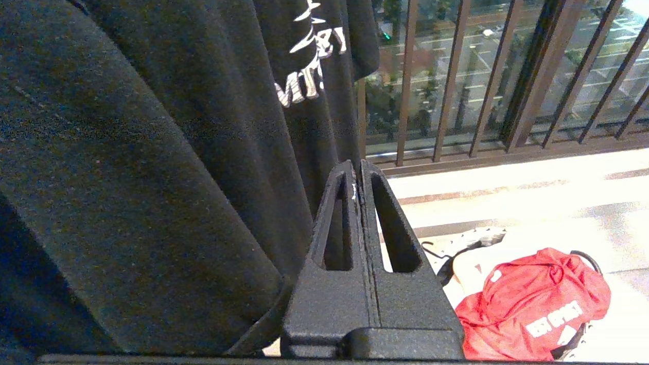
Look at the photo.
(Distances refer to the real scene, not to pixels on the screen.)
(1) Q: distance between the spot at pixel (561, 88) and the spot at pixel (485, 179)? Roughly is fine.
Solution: I get 352 millimeters.
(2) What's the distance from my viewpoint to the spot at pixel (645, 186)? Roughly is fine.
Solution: 1195 millimeters from the camera.
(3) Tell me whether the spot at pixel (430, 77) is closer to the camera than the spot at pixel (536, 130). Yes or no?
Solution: yes
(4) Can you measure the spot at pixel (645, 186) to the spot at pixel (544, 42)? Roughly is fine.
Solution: My estimate is 750 millimeters.
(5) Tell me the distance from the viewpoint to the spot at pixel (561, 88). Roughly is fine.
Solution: The camera is 1021 millimeters from the spot at pixel (561, 88).
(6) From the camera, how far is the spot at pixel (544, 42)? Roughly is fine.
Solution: It's 897 millimeters away.
